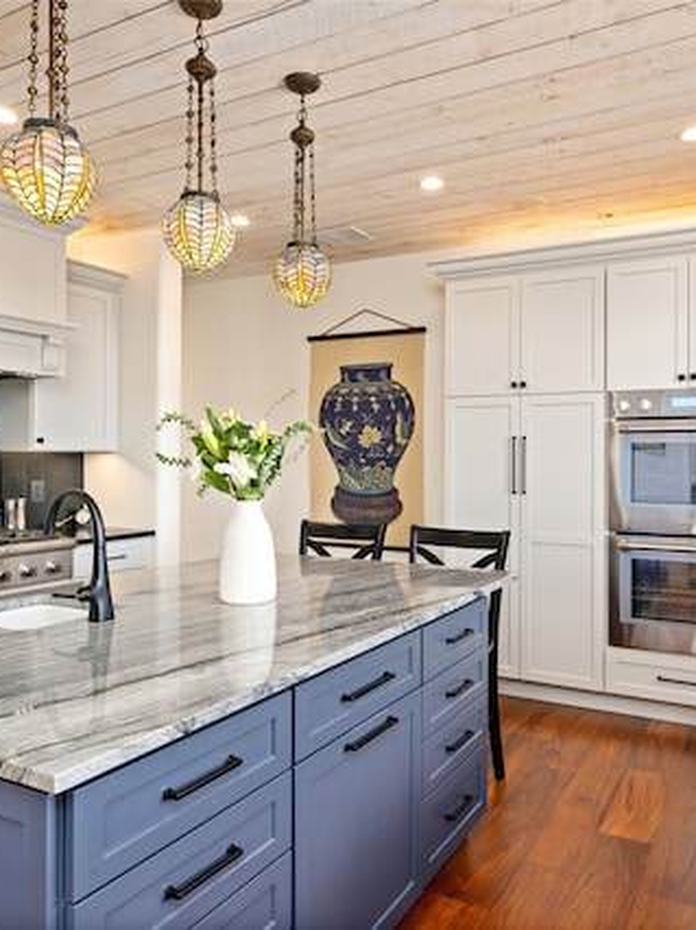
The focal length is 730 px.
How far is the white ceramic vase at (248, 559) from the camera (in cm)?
210.2
